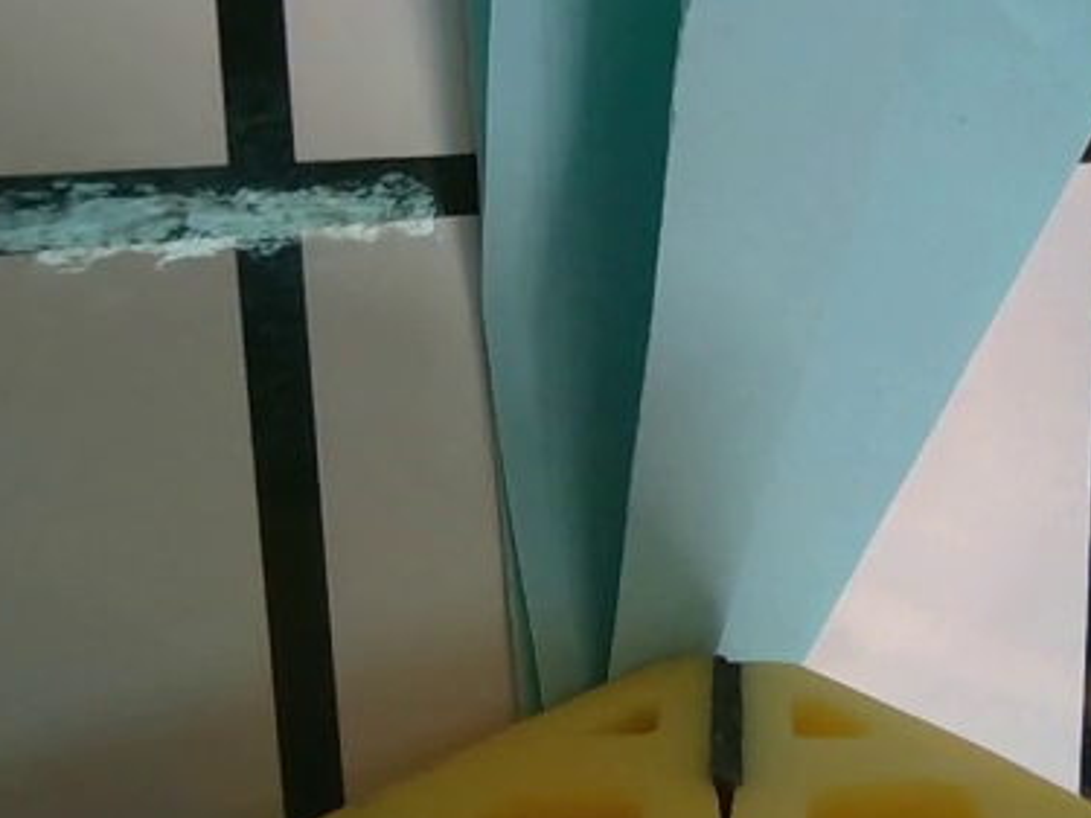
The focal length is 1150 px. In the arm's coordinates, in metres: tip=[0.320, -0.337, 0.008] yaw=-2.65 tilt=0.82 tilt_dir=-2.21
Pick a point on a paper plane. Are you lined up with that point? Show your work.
Paper plane: at (888, 36)
Spot straight below the gripper: (690, 705)
Gap right in the picture ~ 0.017 m
Gap up in the picture ~ 0.055 m
Picture right, in the arm's axes = (cos(yaw), sin(yaw)) = (cos(-2.65), sin(-2.65)) = (-0.882, -0.472)
Picture up, in the arm's axes = (-sin(yaw), cos(yaw)) = (0.472, -0.882)
Move = gap right * picture right + gap up * picture up = 0.017 * (-0.882, -0.472) + 0.055 * (0.472, -0.882) = (0.011, -0.057) m
Target = tip + move = (0.320, -0.337) + (0.011, -0.057) = (0.331, -0.394) m
Distance to move = sqrt(0.011**2 + (-0.057)**2) = 0.058 m
Lined up (within 0.02 m)? 0.058 >= 0.02, so no
